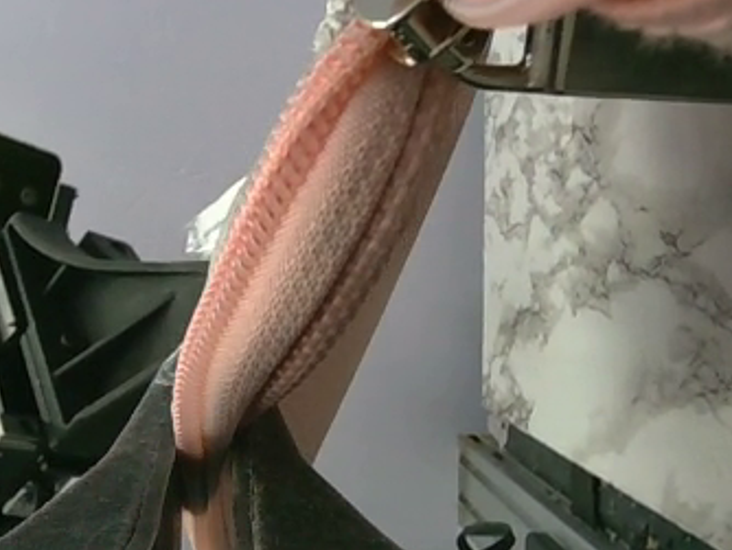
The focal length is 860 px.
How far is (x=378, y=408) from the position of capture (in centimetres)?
65.4

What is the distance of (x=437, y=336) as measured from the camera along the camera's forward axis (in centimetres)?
65.6

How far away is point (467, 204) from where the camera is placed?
65.5 centimetres

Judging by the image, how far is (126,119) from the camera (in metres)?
0.634

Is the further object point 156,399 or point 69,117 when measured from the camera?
point 69,117

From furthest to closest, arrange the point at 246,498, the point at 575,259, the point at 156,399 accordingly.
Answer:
the point at 575,259 → the point at 156,399 → the point at 246,498

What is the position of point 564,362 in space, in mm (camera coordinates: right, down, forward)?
(96, 43, 439)

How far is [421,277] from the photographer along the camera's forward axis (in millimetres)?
654

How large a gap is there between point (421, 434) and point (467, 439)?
1.34 inches

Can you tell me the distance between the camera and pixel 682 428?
1.034 feet

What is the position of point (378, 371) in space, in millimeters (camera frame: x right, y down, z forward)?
(8, 73, 653)

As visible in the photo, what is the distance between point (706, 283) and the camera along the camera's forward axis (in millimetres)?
299

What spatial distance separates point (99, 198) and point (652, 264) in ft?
1.401

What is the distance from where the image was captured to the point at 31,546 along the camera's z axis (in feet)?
0.254

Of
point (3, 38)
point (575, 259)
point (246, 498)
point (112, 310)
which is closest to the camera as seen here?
point (246, 498)

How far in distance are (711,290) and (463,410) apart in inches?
14.91

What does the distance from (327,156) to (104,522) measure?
4.8 centimetres

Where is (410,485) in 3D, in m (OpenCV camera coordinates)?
(0.033, 0.160, 0.658)

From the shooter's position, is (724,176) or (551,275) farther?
(551,275)

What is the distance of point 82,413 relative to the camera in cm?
25.9

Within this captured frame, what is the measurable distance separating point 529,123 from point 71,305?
30.1cm

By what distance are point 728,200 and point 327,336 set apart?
0.699 feet

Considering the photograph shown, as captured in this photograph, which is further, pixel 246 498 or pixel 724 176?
pixel 724 176
